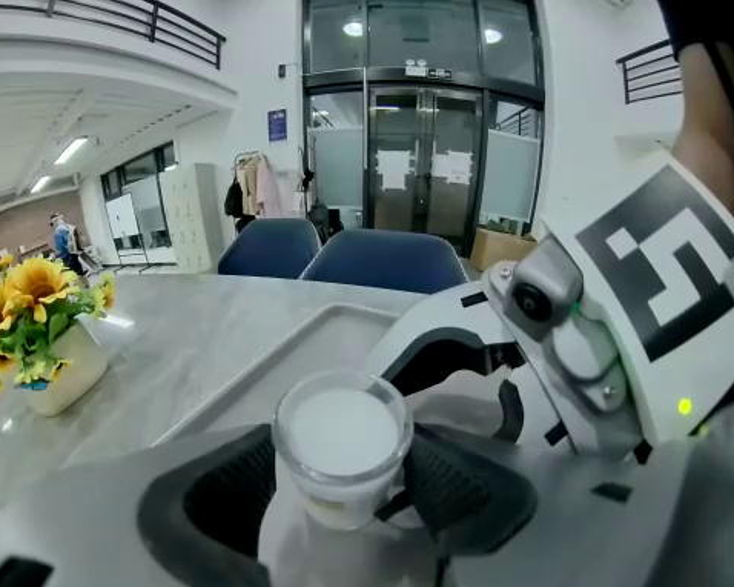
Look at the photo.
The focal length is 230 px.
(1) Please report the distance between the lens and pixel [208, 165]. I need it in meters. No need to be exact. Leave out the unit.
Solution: 2.9
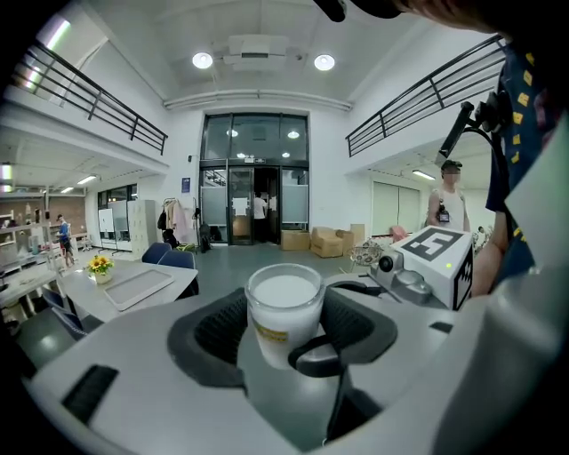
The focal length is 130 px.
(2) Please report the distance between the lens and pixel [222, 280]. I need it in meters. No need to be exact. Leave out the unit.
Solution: 2.2
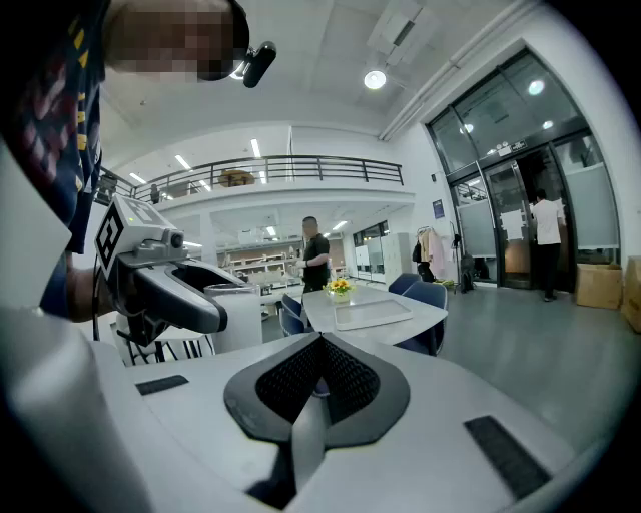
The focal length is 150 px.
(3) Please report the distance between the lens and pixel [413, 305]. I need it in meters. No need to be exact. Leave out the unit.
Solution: 0.8
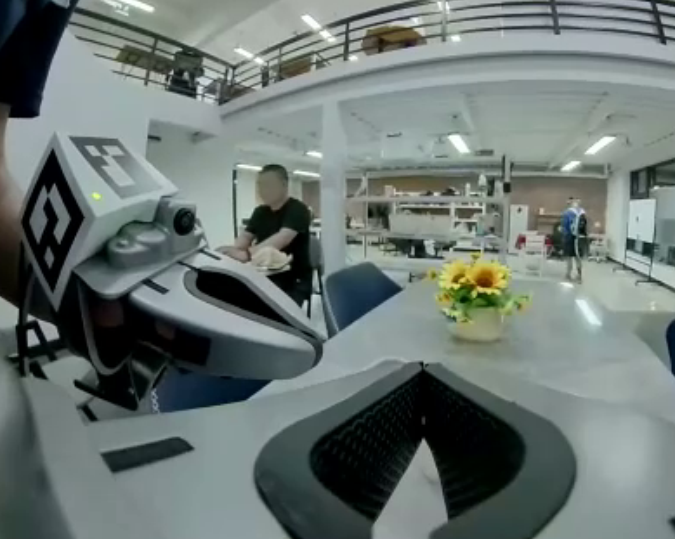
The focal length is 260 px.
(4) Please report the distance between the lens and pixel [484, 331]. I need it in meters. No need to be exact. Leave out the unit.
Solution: 0.5
